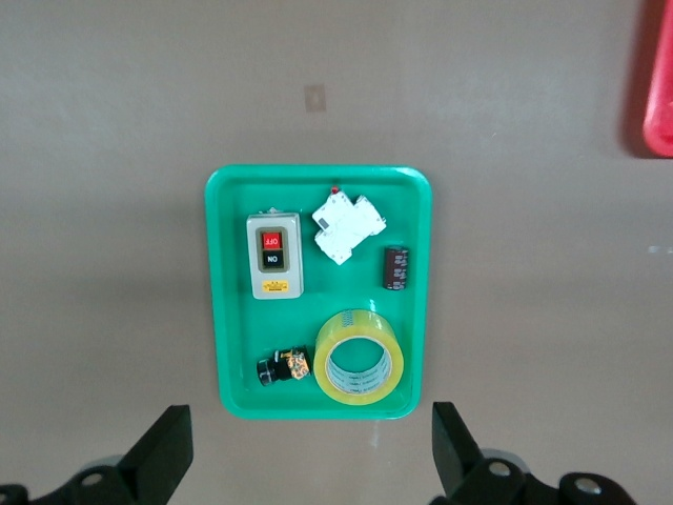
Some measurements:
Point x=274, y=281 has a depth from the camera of 469 mm.
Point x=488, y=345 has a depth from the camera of 547 mm.
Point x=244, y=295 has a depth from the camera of 526 mm.
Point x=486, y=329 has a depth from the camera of 541 mm.
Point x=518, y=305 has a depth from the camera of 532 mm.
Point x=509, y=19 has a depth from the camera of 445 mm.
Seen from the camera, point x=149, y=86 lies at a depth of 463 mm.
